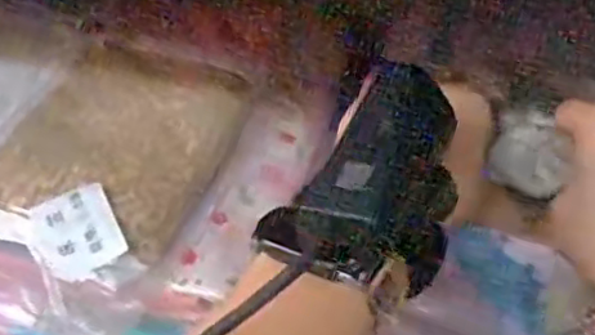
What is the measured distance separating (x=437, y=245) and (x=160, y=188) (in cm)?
19.0

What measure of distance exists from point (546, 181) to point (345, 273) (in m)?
0.120

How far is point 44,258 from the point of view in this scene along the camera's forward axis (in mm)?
411

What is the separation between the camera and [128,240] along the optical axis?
410 mm

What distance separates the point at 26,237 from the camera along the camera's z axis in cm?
41.9

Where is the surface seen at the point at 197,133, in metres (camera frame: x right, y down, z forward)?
(-0.057, -0.020, 0.443)

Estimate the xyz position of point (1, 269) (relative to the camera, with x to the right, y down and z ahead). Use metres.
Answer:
(-0.159, 0.054, 0.423)

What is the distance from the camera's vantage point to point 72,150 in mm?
449

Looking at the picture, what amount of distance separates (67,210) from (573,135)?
262 millimetres

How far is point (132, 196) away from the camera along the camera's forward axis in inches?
17.13

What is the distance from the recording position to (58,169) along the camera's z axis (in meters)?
0.446

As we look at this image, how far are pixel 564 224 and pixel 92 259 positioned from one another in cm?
23.5

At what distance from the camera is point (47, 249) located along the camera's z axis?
0.412 m

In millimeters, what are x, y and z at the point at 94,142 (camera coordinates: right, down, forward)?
(-118, -15, 452)

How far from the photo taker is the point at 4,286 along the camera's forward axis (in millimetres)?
427

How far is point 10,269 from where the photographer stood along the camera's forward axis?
16.64 inches
